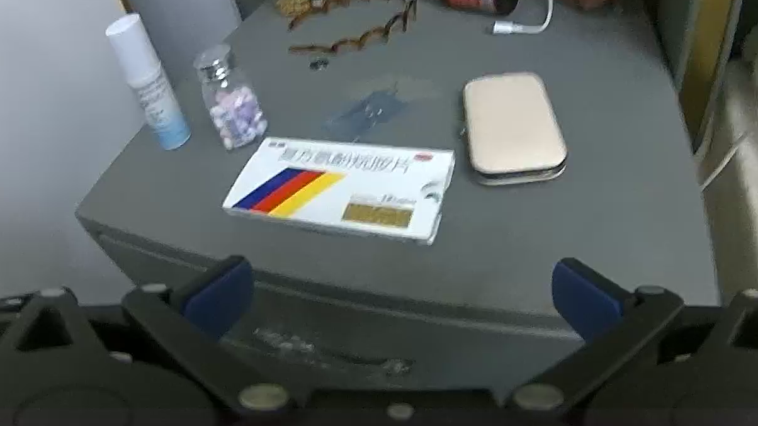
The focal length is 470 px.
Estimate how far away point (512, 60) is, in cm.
38.5
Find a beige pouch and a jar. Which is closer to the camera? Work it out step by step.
Beige pouch: pixel (515, 140), depth ~ 28.7 cm
Jar: pixel (232, 104), depth ~ 32.9 cm
Comparison: 28.7 < 32.9
Closer: beige pouch
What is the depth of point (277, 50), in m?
0.46
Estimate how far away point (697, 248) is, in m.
0.22
